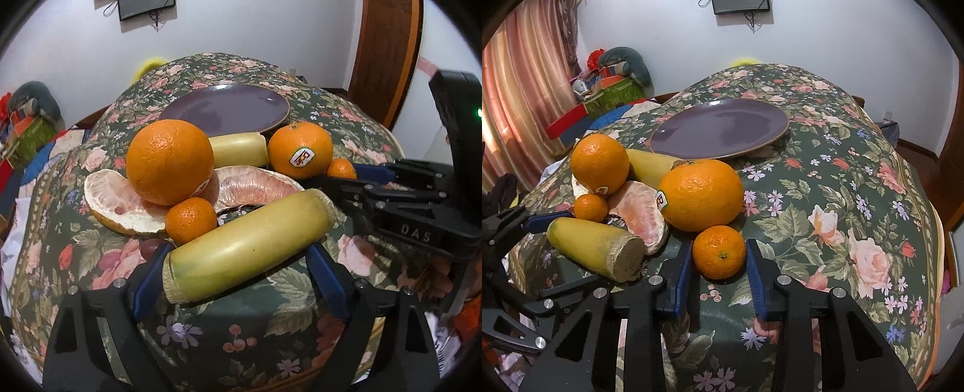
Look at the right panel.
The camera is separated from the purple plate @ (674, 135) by 26 centimetres.
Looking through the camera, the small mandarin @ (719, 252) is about 10 centimetres away.
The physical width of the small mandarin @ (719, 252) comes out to 3 centimetres.
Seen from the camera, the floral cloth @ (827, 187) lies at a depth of 15 centimetres.
